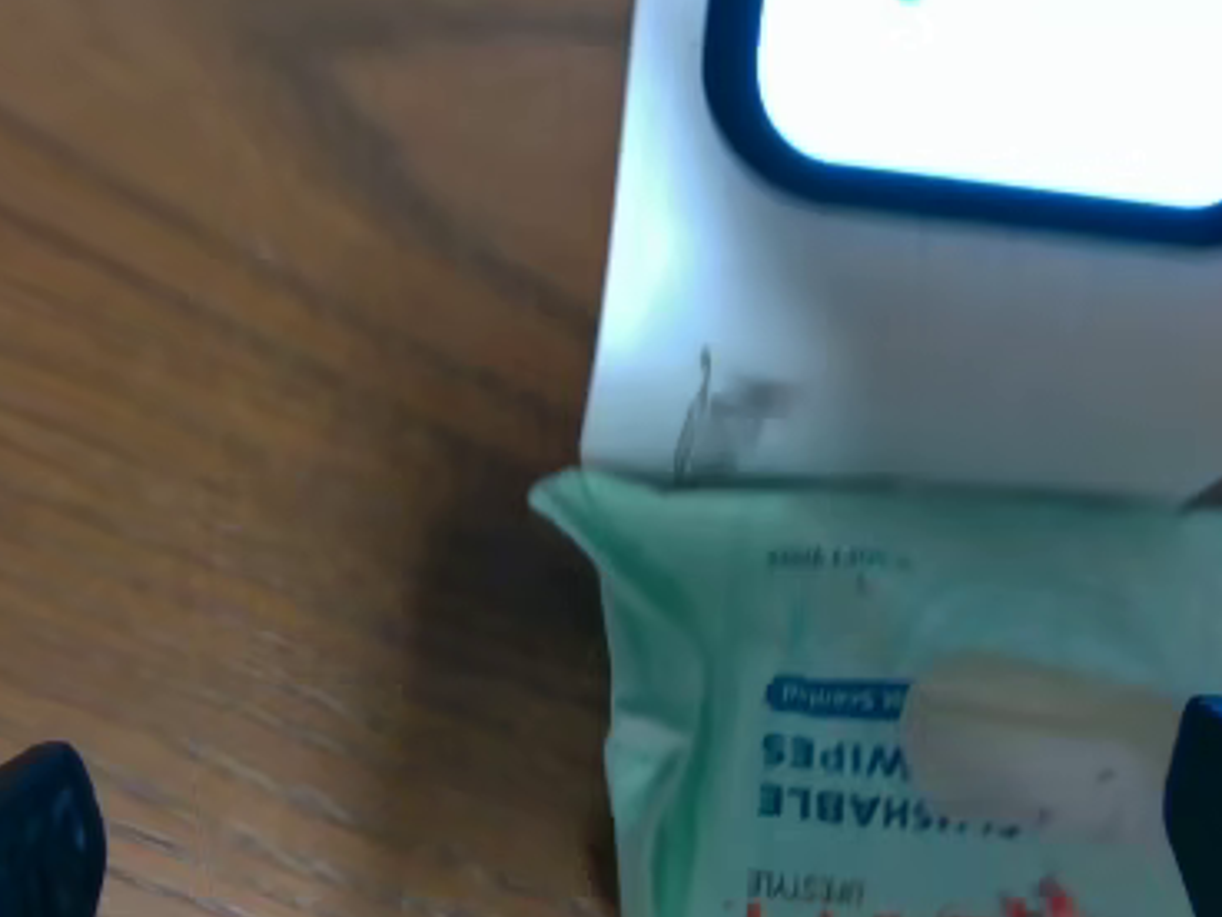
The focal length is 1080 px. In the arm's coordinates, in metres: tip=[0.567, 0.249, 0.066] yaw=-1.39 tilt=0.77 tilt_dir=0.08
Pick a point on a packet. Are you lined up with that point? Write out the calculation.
Packet: at (914, 662)
Where the gripper would land if it went straight down: (562, 816)
Offset right in the image ≈ 0.047 m
Offset up in the image ≈ 0.021 m
Image right, in the arm's axes = (cos(yaw), sin(yaw)) = (cos(-1.39), sin(-1.39)) = (0.180, -0.984)
Image up, in the arm's axes = (-sin(yaw), cos(yaw)) = (0.984, 0.180)
Move = offset right · image right + offset up · image up = 0.047 · (0.180, -0.984) + 0.021 · (0.984, 0.180) = (0.029, -0.042) m
New position = tip + move = (0.567, 0.249) + (0.029, -0.042) = (0.596, 0.207) m
Distance to move = √(0.029² + (-0.042)²) = 0.051 m
Lined up (within 0.02 m)? 0.051 ≥ 0.02, so no
